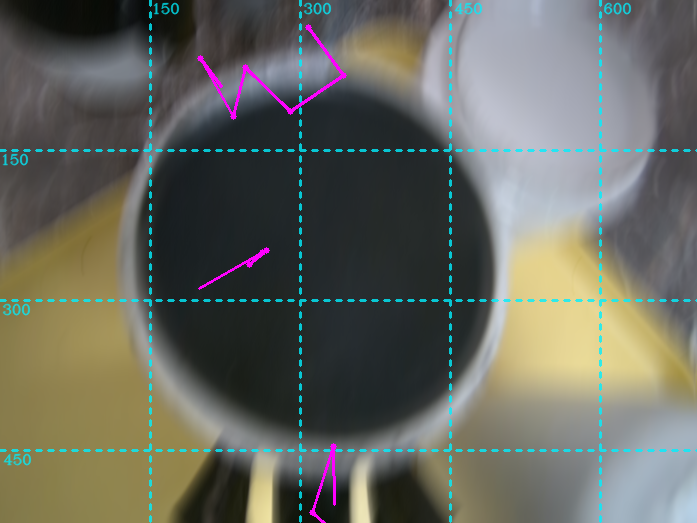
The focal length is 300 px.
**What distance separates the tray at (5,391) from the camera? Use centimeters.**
13.0 cm

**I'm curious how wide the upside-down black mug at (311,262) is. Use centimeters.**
7.8 cm

